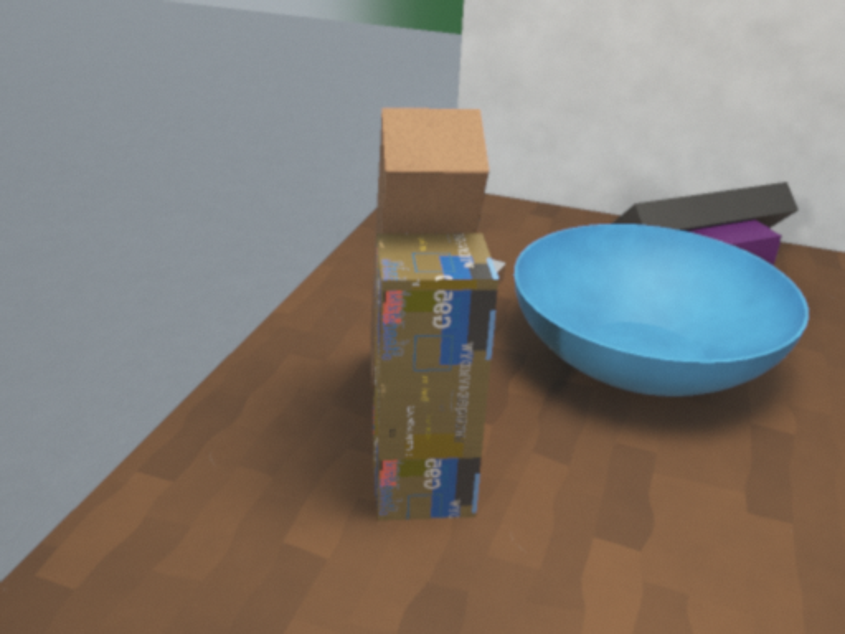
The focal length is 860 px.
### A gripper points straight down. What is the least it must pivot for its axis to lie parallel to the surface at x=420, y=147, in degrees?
64°

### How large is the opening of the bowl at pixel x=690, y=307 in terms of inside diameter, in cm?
19.8 cm

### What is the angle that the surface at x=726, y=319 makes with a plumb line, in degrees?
50°

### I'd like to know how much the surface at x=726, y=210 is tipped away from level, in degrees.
42°

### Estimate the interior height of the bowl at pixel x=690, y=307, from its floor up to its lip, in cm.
6.1 cm

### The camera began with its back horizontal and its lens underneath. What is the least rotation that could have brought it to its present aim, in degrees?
60°

